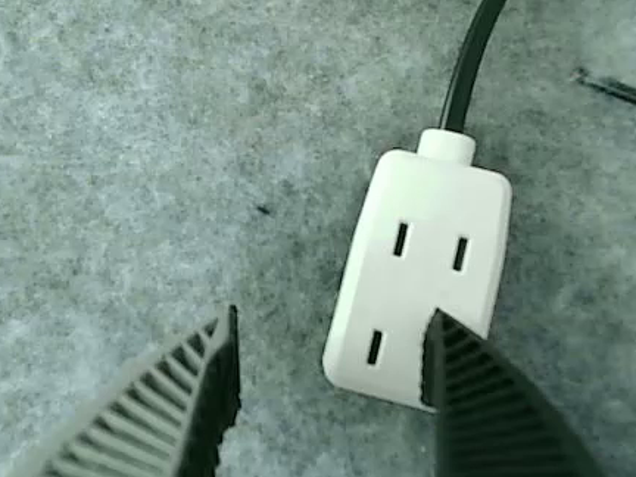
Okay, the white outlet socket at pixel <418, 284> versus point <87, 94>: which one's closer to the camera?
the white outlet socket at pixel <418, 284>
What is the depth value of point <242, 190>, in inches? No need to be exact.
6 in
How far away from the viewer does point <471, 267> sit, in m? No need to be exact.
0.13 m
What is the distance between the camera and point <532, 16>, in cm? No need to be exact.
15 cm
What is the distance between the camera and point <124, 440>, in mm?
88 mm
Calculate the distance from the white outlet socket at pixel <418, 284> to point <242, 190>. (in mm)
49 mm
